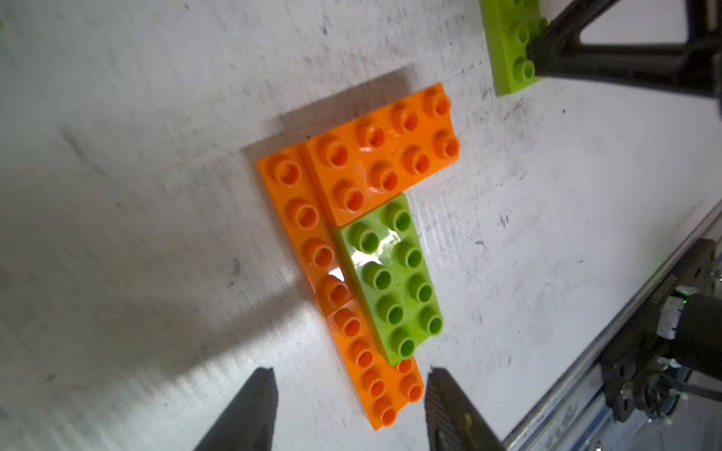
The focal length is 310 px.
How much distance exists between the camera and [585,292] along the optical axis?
0.774ft

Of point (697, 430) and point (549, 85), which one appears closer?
point (549, 85)

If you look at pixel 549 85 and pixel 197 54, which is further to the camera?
pixel 549 85

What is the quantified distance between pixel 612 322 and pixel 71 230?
35.1cm

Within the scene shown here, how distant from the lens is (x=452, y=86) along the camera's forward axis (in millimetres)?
149

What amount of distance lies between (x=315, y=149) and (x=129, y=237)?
66 millimetres

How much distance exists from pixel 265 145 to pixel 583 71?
14.7 cm

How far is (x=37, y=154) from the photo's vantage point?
8.3cm

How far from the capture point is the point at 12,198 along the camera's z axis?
0.083 m

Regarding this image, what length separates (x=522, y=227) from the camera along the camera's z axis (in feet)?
0.625

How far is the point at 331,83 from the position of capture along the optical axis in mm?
120

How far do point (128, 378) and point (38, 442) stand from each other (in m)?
0.028

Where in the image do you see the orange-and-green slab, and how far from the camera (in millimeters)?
[370,241], 116 millimeters

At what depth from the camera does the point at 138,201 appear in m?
0.097

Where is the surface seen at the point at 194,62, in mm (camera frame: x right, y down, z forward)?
(-55, -51, 97)

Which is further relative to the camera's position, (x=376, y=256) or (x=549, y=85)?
(x=549, y=85)

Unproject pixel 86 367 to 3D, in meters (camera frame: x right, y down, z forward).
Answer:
(-0.089, 0.043, 0.098)

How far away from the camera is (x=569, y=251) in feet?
0.716
